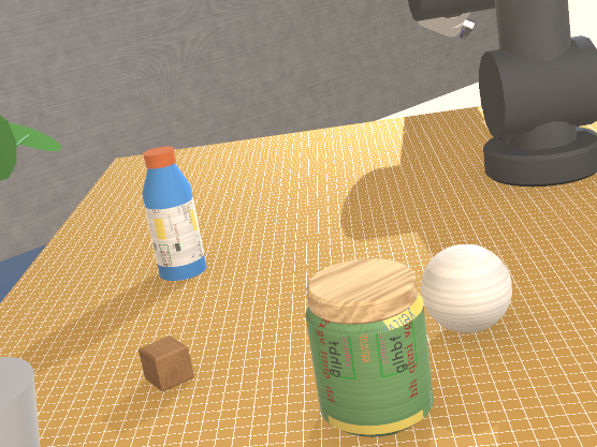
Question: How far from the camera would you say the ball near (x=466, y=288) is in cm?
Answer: 62.1 cm.

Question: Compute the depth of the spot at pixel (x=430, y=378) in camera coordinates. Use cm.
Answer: 55.4 cm.

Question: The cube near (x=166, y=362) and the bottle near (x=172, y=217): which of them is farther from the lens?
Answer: The bottle.

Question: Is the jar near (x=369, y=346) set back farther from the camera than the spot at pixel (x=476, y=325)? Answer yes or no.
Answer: No.

